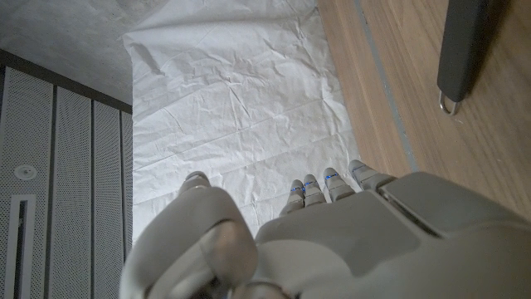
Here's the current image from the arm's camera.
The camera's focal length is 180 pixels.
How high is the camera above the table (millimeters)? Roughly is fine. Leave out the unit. 135
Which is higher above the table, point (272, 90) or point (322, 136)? point (272, 90)
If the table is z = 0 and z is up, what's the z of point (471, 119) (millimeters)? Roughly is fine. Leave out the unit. 0
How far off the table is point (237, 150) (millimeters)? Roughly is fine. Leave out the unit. 364
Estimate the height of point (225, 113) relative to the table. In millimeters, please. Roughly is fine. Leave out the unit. 391
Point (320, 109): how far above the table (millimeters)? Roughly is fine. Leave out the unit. 72
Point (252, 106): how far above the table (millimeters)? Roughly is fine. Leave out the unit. 288
